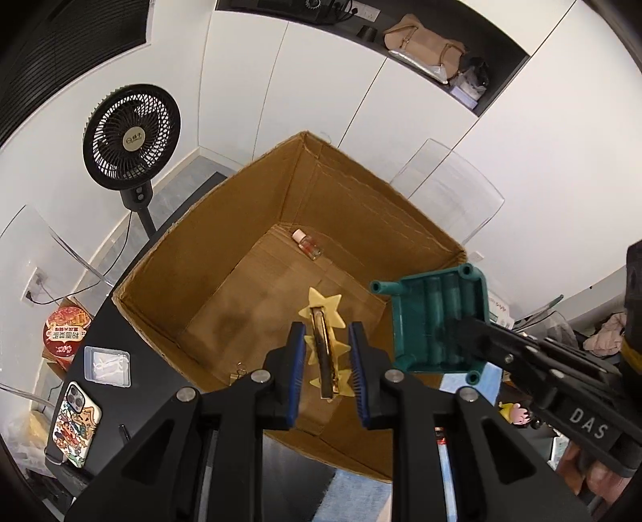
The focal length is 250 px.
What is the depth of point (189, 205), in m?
0.415
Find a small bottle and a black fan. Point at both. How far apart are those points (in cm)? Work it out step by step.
Small bottle: pixel (313, 251), depth ≈ 44.0 cm
Black fan: pixel (145, 147), depth ≈ 35.9 cm
Difference in the image plane ≈ 40.6 cm
Depth difference = 44.0 − 35.9 = 8.1 cm
Distance = √(difference in the image plane² + depth difference²) = √(40.6² + 8.1²) = 41.4 cm
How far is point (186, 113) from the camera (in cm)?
99.2
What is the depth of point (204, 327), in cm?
32.5
